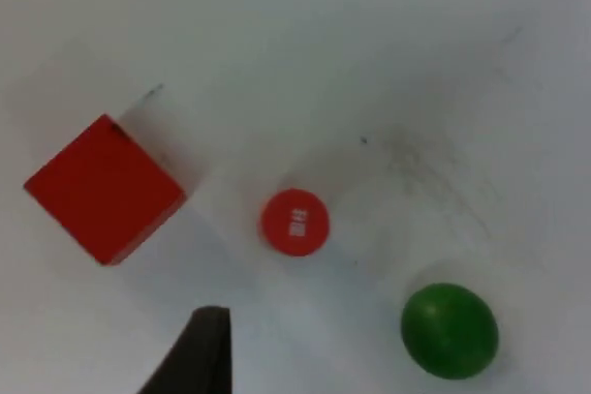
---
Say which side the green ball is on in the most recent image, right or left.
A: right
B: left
A
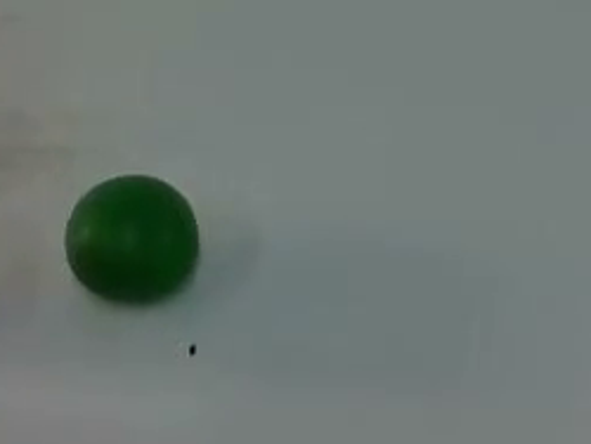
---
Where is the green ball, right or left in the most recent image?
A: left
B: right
A
